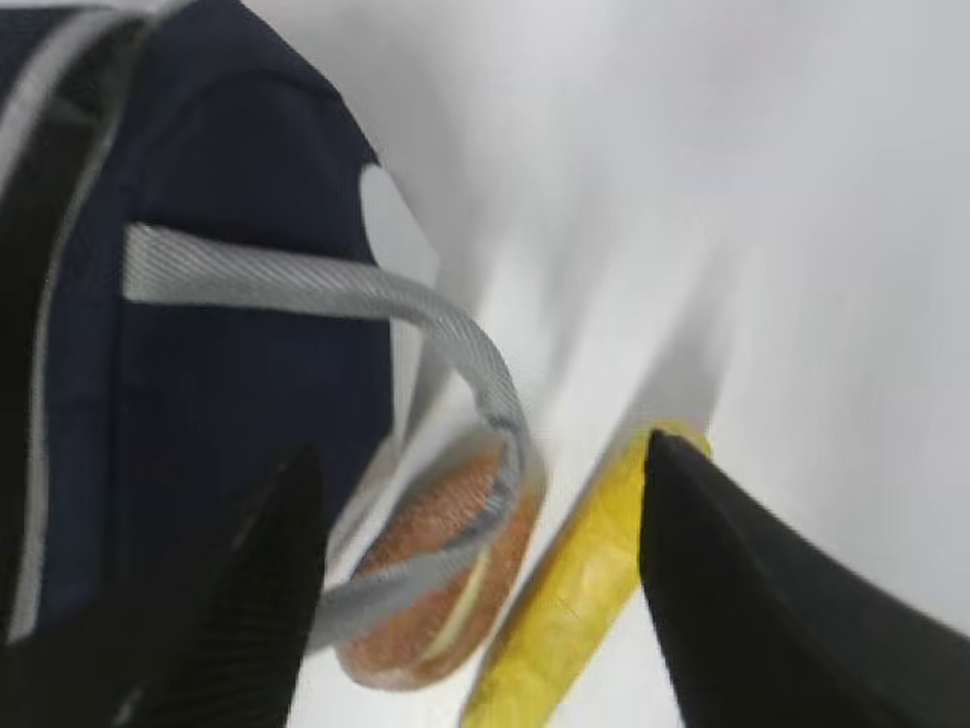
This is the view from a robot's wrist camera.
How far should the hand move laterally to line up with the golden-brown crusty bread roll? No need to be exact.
About 2 centimetres left, I think.
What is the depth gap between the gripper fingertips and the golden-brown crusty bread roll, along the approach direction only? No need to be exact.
13 centimetres in the pointing direction.
